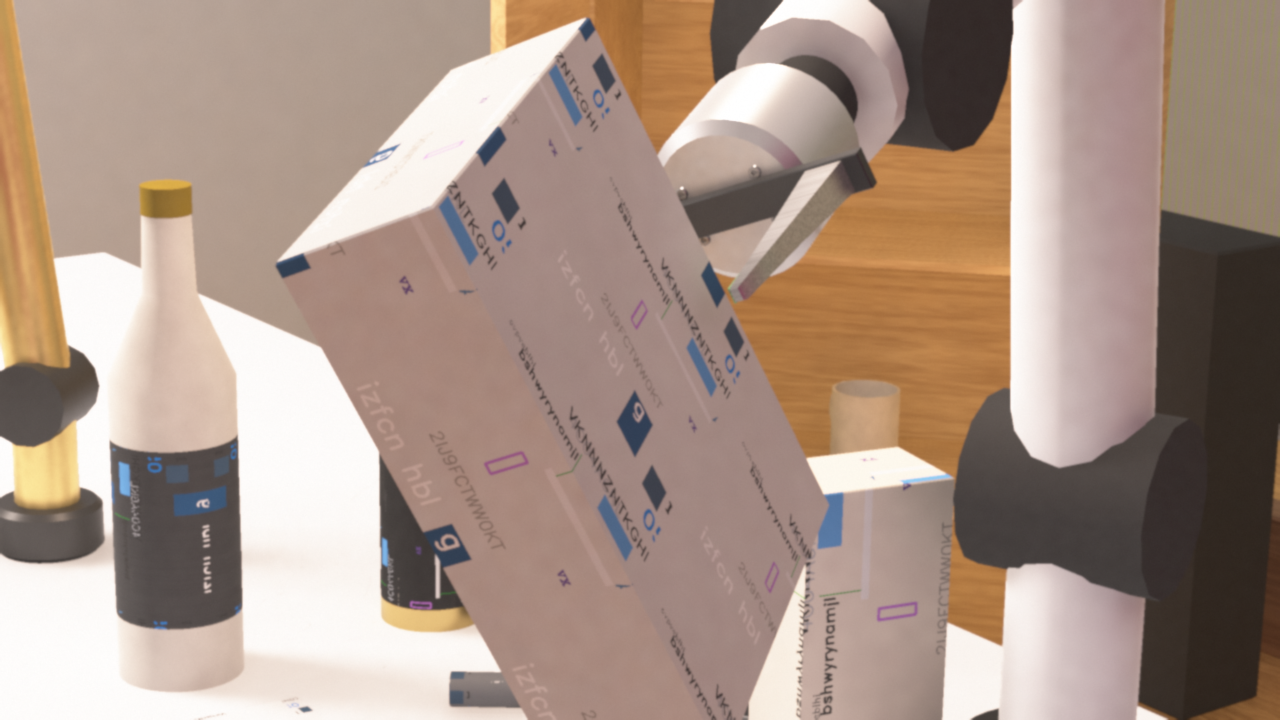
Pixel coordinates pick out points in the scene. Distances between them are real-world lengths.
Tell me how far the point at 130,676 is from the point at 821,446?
146.0 cm

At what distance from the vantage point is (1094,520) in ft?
4.21

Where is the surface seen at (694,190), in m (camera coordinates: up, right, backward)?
(0.067, 0.021, -1.000)

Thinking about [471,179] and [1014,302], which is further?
[1014,302]

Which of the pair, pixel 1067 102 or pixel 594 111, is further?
pixel 1067 102

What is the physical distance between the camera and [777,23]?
1.07 metres

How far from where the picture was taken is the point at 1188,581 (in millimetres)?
3462

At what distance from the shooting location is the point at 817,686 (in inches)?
54.61

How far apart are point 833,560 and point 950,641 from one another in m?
0.27

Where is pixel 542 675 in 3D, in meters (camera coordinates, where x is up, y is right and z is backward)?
(-0.104, -0.032, -0.835)

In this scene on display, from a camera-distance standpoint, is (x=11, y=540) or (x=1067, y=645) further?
(x=11, y=540)

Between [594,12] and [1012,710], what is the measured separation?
4.574 feet

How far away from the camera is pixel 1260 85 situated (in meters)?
4.76

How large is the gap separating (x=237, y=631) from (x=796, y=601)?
1.200ft

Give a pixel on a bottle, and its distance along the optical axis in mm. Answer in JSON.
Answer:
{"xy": [174, 470], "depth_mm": 1481}

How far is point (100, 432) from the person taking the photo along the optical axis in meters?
2.03

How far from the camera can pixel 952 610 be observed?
116.93 inches

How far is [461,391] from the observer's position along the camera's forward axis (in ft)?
2.60
